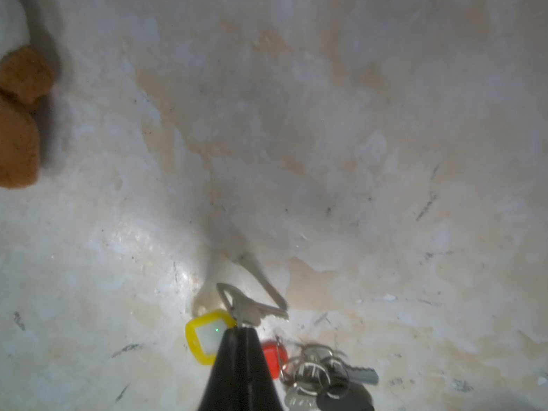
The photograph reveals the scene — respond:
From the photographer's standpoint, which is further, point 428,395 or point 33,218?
point 428,395

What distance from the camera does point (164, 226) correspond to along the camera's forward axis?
12.3 cm

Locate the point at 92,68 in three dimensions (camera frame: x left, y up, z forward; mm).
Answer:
(90, 64, 106)

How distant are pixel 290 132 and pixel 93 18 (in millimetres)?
108

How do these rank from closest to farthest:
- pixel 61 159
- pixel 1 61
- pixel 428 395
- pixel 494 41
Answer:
pixel 1 61 → pixel 61 159 → pixel 494 41 → pixel 428 395

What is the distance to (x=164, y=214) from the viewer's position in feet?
0.399

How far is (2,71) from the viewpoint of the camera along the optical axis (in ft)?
0.279

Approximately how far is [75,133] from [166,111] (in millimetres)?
48

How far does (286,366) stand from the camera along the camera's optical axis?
145 mm

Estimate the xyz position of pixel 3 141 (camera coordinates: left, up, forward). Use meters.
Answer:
(0.118, 0.026, 0.088)

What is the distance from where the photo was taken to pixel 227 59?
11.4 cm

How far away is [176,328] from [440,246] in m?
0.160

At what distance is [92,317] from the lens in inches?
4.92

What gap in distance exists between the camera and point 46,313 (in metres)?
0.121

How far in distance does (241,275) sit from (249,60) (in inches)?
4.22

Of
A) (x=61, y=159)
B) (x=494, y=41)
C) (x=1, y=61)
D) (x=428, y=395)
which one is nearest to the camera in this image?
(x=1, y=61)

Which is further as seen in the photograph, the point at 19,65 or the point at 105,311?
the point at 105,311

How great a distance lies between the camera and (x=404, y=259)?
14.5 cm

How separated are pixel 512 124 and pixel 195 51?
0.170 m

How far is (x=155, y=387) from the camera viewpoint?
0.450 feet

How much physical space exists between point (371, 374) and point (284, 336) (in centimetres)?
6.1

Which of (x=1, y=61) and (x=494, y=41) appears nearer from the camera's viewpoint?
(x=1, y=61)

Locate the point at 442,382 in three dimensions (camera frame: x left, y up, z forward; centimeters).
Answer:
(-10.6, -10.6, 16.3)
